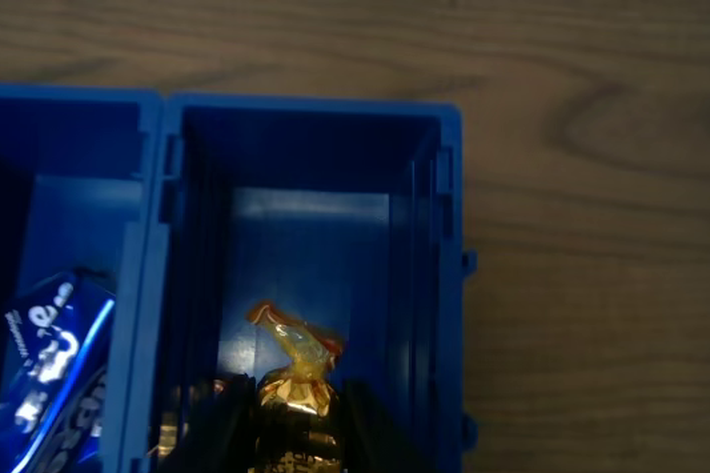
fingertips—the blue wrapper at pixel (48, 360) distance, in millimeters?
125mm
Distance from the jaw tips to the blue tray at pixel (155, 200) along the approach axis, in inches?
2.4in
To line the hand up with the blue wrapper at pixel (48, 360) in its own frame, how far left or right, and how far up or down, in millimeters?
left: 103mm / down: 48mm
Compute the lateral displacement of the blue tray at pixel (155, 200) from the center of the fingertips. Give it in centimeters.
left: 5.2cm
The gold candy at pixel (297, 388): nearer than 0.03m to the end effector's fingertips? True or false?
true
